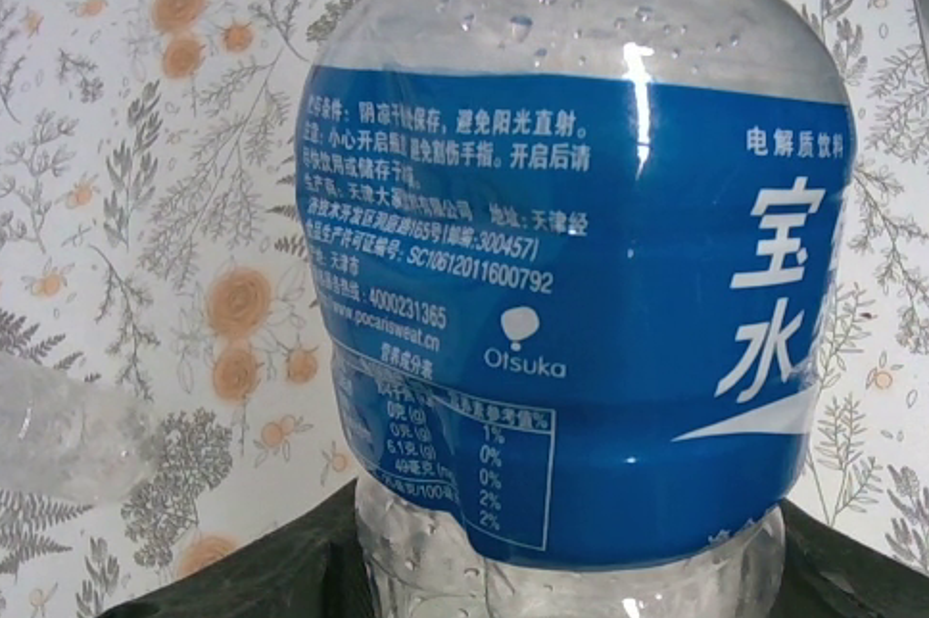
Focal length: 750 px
From the image, the width of the blue label is estimated at 0.050 m.
The z-distance from the camera to the blue label is 0.063 m.
From the lens, the bottle seen at 576,146 is about 0.060 m away.
